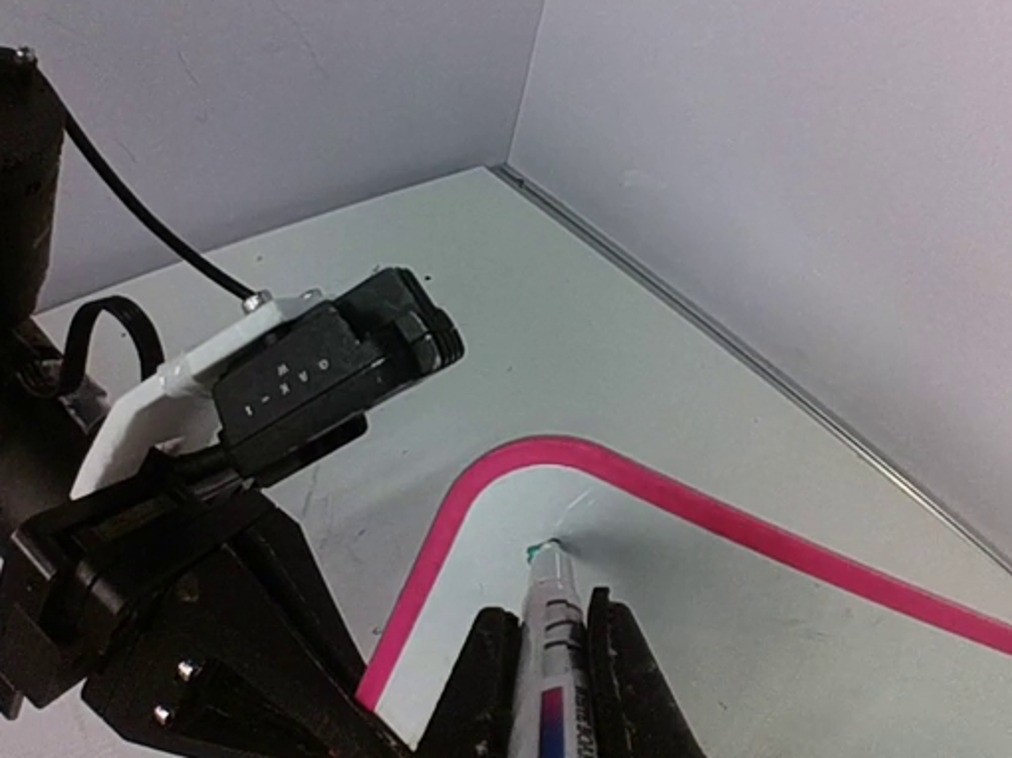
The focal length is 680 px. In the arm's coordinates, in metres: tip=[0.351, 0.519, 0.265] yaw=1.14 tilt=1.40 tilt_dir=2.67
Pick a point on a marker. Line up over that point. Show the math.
Marker: at (550, 665)
Spot straight below the gripper: (564, 633)
Gap right in the image ≈ -0.005 m
Gap up in the image ≈ -0.012 m
Image right, in the arm's axes = (cos(yaw), sin(yaw)) = (cos(1.14), sin(1.14)) = (0.418, 0.909)
Image up, in the arm's axes = (-sin(yaw), cos(yaw)) = (-0.909, 0.418)
Move = gap right × image right + gap up × image up = -0.005 × (0.418, 0.909) + (-0.012) × (-0.909, 0.418) = (0.009, -0.010) m
Target = tip + move = (0.351, 0.519) + (0.009, -0.010) = (0.360, 0.509) m
Distance to move = √(0.009² + (-0.010)²) = 0.013 m
Lined up already (within 0.02 m)? 0.013 < 0.02, so yes
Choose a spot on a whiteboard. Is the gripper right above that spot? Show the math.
Whiteboard: at (762, 649)
Spot straight below the gripper: (564, 633)
Gap right in the image ≈ 0.050 m
Gap up in the image ≈ 0.011 m (as if seen from straight overhead; perspective puts the point's pixel below the landing spot)
Image right, in the arm's axes = (cos(yaw), sin(yaw)) = (cos(1.14), sin(1.14)) = (0.418, 0.909)
Image up, in the arm's axes = (-sin(yaw), cos(yaw)) = (-0.909, 0.418)
Move = gap right × image right + gap up × image up = 0.050 × (0.418, 0.909) + 0.011 × (-0.909, 0.418) = (0.011, 0.050) m
Target = tip + move = (0.351, 0.519) + (0.011, 0.050) = (0.362, 0.569) m
Distance to move = √(0.011² + 0.050²) = 0.051 m
Lined up (within 0.02 m)? 0.051 ≥ 0.02, so no
